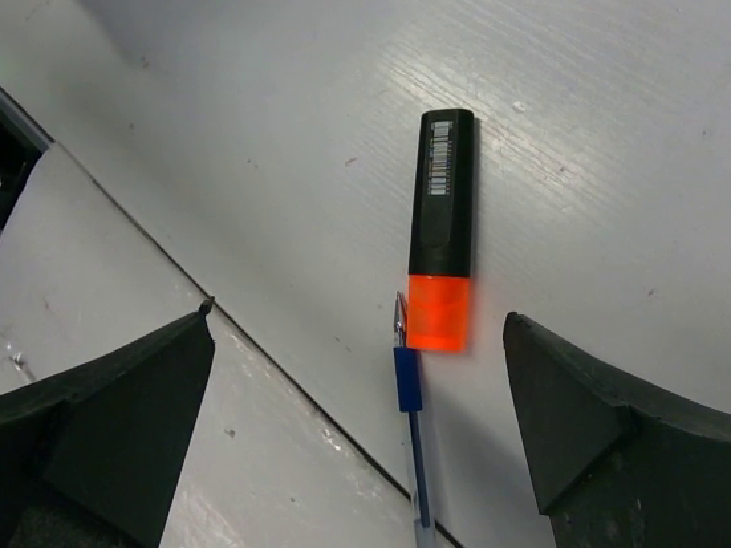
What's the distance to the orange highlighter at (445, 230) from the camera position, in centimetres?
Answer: 22.0 centimetres
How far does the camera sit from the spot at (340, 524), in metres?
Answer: 0.255 metres
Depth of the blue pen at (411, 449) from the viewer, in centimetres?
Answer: 23.6 centimetres
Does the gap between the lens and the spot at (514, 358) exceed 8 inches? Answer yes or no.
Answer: No
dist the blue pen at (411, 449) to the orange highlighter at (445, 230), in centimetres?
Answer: 9.9 centimetres
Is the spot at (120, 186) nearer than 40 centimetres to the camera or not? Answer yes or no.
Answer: Yes
